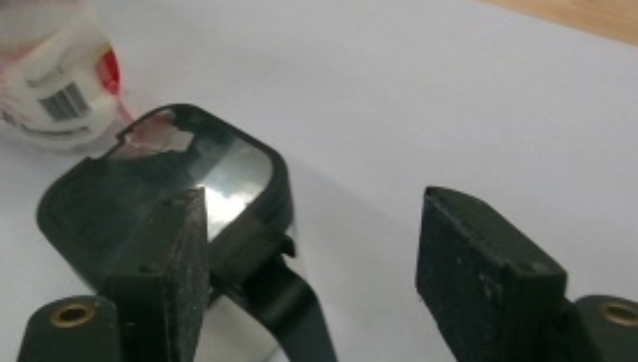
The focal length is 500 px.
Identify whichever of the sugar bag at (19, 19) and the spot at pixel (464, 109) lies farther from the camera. The spot at pixel (464, 109).
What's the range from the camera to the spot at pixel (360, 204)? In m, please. 0.266 m.
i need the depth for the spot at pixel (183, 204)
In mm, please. 98 mm.
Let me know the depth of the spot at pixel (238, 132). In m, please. 0.190 m.
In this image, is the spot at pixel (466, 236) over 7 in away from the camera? No.
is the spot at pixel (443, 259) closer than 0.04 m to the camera No.
